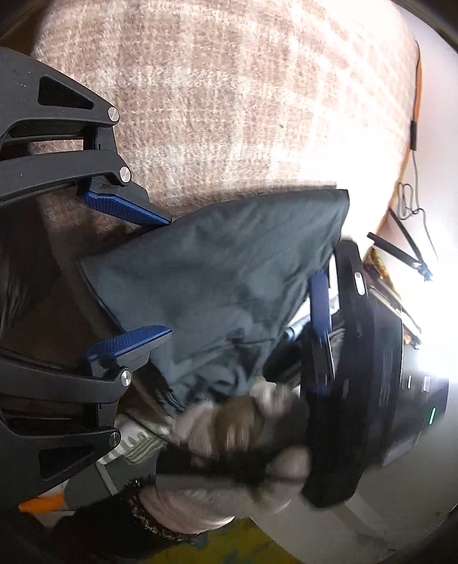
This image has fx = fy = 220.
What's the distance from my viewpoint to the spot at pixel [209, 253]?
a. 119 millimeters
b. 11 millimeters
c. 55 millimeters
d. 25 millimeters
a
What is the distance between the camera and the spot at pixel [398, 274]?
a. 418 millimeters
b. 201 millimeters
a
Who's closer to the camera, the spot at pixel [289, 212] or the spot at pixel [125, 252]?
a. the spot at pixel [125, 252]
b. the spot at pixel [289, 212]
a
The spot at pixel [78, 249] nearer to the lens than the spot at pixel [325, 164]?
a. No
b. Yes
b
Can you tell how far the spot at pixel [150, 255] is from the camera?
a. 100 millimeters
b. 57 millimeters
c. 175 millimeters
a
